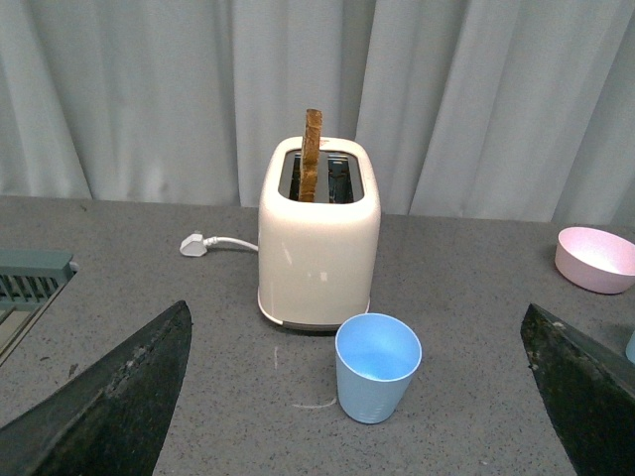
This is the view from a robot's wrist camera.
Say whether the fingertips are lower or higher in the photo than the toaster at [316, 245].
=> The fingertips are lower in the photo.
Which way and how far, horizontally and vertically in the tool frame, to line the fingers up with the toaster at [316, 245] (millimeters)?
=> The sideways and vertical offset from the gripper's axis to the toaster at [316, 245] is 11 mm to the left and 130 mm down.
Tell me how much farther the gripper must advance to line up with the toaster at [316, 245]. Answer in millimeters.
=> About 259 mm along the axis.
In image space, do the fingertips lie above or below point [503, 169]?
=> The fingertips appear below point [503, 169] in the image.
